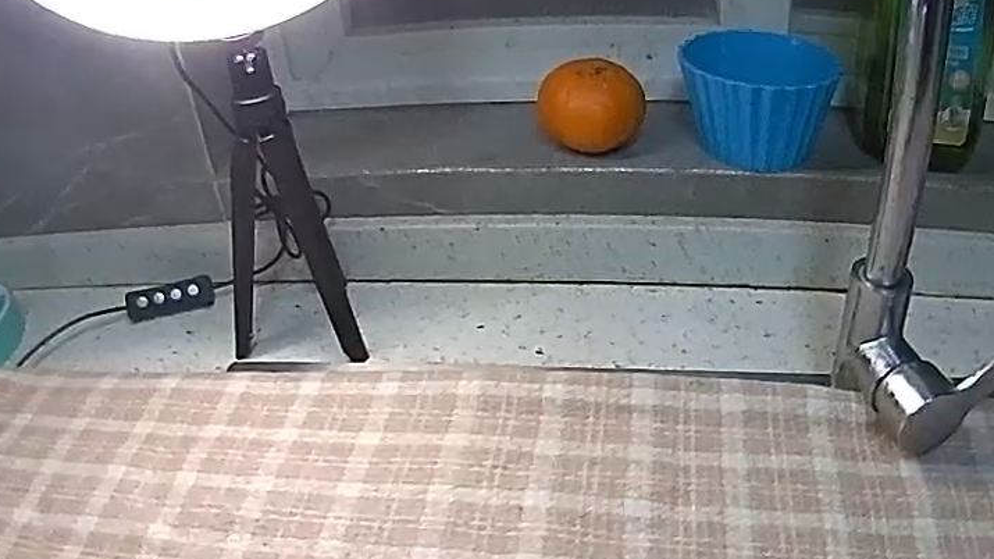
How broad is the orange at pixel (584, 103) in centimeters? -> 7.4 centimeters
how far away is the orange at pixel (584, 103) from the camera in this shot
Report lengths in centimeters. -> 54.2 centimeters
